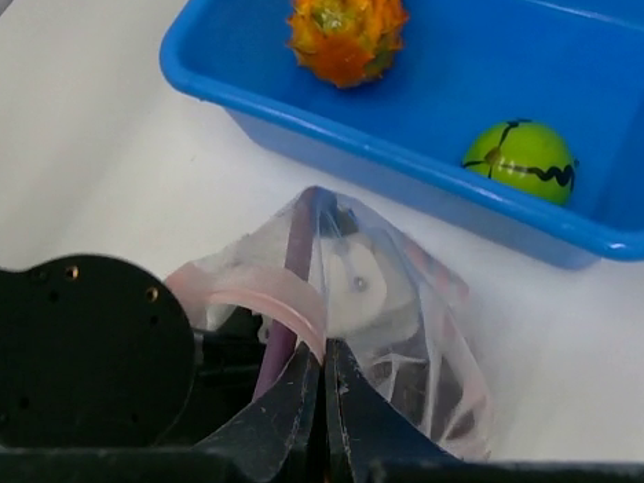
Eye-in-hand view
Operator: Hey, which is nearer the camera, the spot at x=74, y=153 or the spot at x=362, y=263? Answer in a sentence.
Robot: In this photo, of the spot at x=74, y=153 and the spot at x=362, y=263, the one closer to the camera is the spot at x=362, y=263.
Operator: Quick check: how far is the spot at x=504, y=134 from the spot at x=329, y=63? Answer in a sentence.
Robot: The segment joining the spot at x=504, y=134 and the spot at x=329, y=63 has a length of 165 mm.
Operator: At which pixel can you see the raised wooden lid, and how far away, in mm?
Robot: This photo doesn't show any raised wooden lid.
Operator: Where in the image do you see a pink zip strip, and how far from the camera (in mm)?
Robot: x=248, y=293, 152 mm
